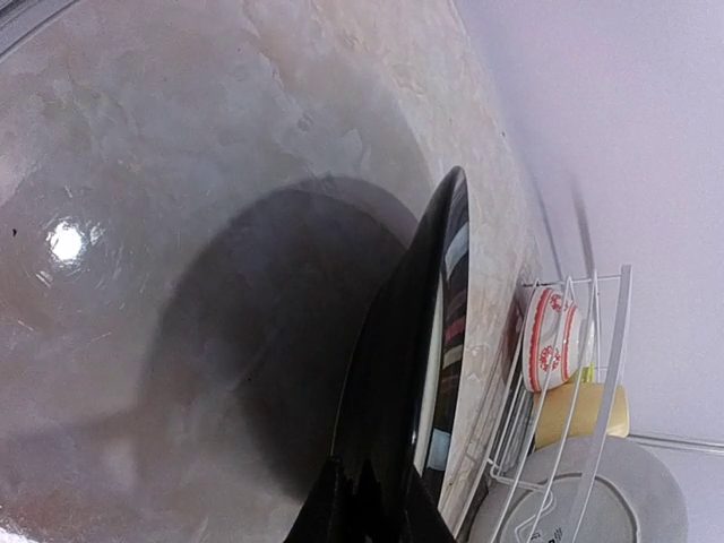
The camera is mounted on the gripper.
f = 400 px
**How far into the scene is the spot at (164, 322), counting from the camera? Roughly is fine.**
12 cm.

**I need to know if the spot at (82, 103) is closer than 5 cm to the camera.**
nope

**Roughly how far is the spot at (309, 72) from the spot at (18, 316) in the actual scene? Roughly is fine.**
roughly 15 cm

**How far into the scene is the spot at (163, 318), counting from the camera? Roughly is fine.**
About 12 cm.

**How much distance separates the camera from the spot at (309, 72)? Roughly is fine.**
Somewhere near 16 cm.

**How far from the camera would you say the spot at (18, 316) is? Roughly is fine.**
The camera is 8 cm from the spot at (18, 316).

